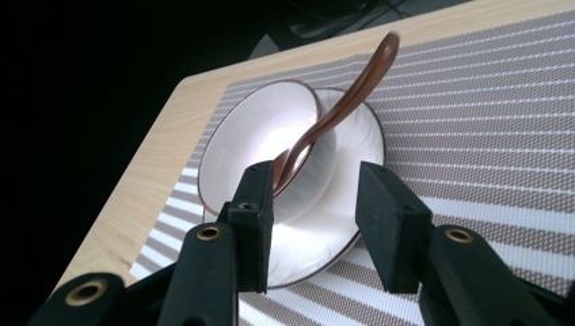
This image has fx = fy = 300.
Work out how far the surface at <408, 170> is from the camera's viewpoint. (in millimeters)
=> 217 millimeters
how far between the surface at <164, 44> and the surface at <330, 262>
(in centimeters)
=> 122.3 centimeters
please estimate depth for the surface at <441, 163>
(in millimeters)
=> 205 millimeters
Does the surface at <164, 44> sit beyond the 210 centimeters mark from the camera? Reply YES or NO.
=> NO
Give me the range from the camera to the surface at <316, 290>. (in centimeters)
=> 21.3 centimeters
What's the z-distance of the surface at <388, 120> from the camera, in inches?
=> 9.8 inches
